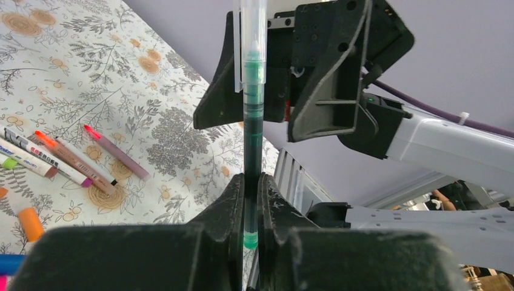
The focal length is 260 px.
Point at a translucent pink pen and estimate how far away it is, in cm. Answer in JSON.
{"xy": [106, 143], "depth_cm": 33.7}
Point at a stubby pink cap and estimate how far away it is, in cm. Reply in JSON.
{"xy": [88, 182], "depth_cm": 29.9}
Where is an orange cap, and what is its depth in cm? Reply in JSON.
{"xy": [27, 215], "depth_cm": 24.2}
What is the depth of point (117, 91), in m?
0.41
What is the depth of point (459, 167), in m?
0.28
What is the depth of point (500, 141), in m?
0.26
